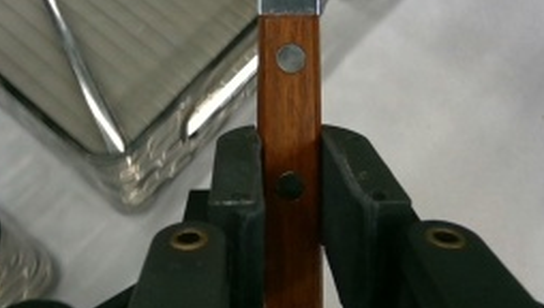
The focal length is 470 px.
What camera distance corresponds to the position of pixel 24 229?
0.652ft

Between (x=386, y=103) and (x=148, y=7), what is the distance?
5.52 inches

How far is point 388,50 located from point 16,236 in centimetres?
21.2

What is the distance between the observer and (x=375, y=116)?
0.249 m

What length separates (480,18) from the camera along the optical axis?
0.286 meters

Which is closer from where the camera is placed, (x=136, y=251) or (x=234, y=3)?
(x=136, y=251)

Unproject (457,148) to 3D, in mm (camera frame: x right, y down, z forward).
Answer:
(98, -3, 250)

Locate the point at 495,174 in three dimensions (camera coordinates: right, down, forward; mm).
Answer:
(117, 10, 248)

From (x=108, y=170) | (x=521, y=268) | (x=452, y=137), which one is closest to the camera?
(x=108, y=170)

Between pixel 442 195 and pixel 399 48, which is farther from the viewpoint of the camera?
pixel 399 48

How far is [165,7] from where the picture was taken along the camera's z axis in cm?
25.1

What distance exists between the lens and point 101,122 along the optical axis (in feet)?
0.724

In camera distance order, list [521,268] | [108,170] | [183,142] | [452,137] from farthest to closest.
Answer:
[452,137]
[521,268]
[183,142]
[108,170]

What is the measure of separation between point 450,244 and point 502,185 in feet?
0.658

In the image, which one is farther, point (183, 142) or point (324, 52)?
point (324, 52)

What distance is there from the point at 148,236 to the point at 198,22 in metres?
0.118

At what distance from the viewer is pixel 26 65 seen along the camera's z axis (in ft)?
0.740

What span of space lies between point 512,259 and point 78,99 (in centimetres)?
22.6

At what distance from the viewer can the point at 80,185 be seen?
0.689ft

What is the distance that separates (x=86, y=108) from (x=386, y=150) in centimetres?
15.2

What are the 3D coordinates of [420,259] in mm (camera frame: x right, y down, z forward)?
(20, 15, 66)

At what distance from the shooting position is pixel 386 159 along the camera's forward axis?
0.790 feet

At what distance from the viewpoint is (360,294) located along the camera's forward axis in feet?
0.247
